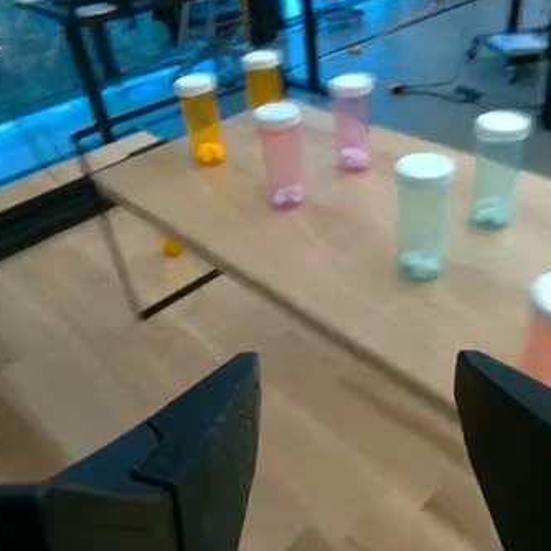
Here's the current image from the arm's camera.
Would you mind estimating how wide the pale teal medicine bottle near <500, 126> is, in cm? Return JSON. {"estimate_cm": 2.3}
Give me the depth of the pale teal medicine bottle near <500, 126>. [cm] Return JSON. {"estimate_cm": 27.9}
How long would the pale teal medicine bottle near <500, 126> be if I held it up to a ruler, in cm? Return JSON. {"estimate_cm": 6.6}
